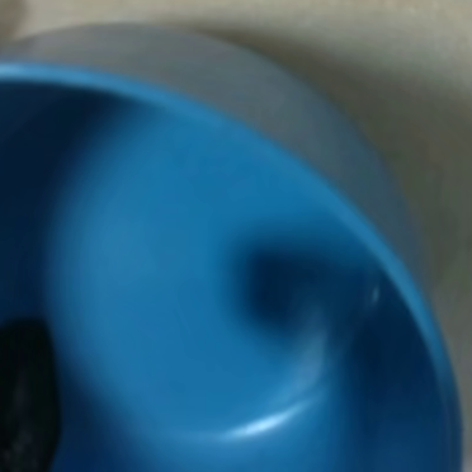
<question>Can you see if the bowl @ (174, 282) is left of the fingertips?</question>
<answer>Yes</answer>
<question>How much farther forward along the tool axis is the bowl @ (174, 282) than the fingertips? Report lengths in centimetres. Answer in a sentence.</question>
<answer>Looking down the gripper's axis, the fingertips are behind the bowl @ (174, 282) by 4.8 cm.</answer>
